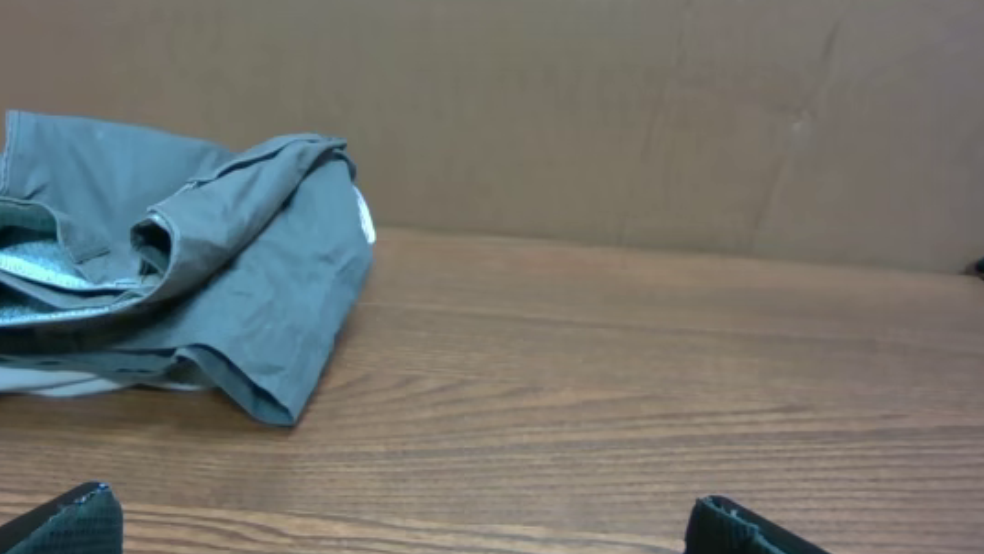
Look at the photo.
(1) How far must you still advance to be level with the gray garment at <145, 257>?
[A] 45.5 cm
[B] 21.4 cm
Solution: [B]
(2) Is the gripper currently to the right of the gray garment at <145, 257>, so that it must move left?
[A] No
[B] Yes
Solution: [B]
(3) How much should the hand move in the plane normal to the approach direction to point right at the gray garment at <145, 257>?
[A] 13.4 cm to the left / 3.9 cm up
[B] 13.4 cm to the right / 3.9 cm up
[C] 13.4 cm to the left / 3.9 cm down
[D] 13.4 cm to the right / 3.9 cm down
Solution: [C]
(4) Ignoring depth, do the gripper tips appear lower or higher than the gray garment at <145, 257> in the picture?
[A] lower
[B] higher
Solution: [A]
